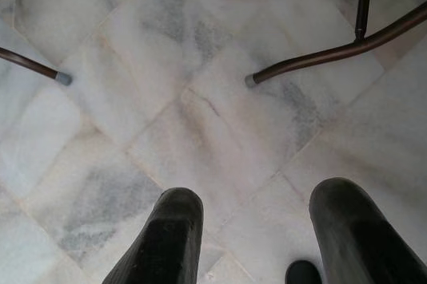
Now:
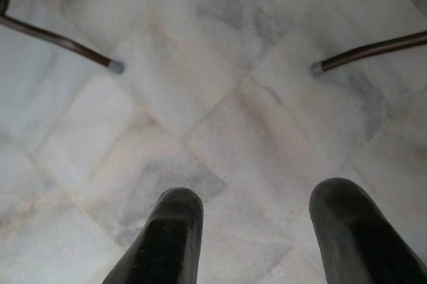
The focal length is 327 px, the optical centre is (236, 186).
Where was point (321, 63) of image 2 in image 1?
[254, 75]
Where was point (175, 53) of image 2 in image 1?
[120, 66]
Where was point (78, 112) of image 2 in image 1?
[28, 121]
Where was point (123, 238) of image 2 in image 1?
[66, 242]
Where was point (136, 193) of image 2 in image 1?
[79, 200]
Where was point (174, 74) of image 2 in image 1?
[118, 86]
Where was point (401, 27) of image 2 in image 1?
[334, 40]
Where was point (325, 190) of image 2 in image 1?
on the gripper
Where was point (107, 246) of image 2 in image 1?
[51, 250]
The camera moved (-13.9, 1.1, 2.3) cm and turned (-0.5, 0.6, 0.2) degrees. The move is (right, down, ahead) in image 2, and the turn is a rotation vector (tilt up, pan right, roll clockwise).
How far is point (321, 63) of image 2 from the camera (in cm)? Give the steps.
In image 1: (254, 75)
Lens distortion: small
Without the rotation = (254, 75) rotated by (0.5, -0.6, -0.2) degrees = (250, 72)
Parallax in x = 250 - 321 = -71 px
Pixels from centre = 250 - 236 = 14 px
Depth = (focal length * move right - pixels from centre * move ahead) / parallax = (327 * (-13.9) - 14 * 2.3) / (-71) = (-4545.3 - 32.2) / (-71) = -4577.5 / (-71) = 64.5 cm
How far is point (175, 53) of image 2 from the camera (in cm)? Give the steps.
In image 1: (120, 66)
Lens distortion: small
Without the rotation = (120, 66) rotated by (0.5, -0.6, -0.2) degrees = (115, 63)
Parallax in x = 115 - 175 = -60 px
Pixels from centre = 115 - 236 = -121 px
Depth = (focal length * move right - pixels from centre * move ahead) / parallax = (327 * (-13.9) - (-121) * 2.3) / (-60) = (-4545.3 - (-278.3)) / (-60) = -4267 / (-60) = 71.1 cm
